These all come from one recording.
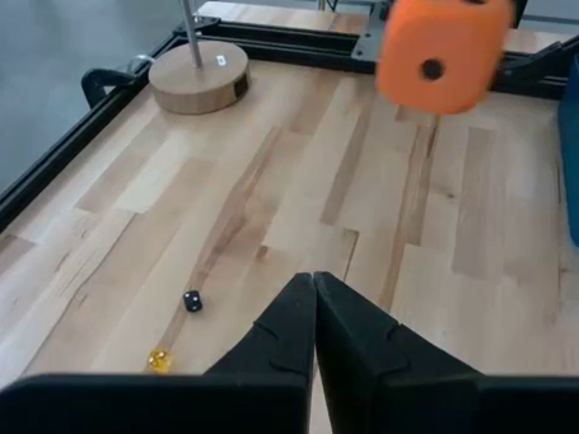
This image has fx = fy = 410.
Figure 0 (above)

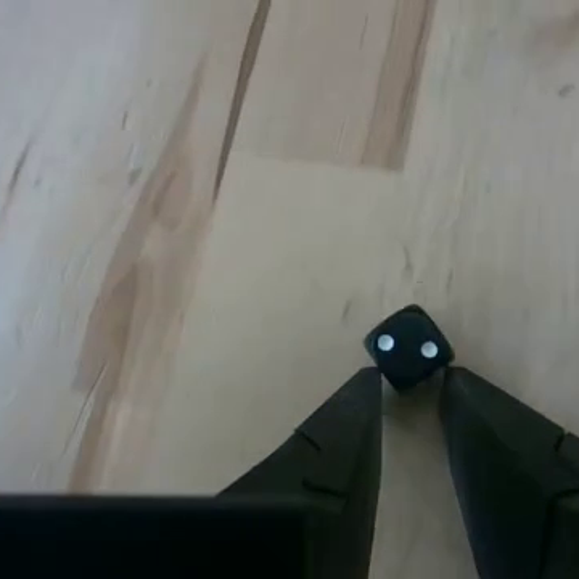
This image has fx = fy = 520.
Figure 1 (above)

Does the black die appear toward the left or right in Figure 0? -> left
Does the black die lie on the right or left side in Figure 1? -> right
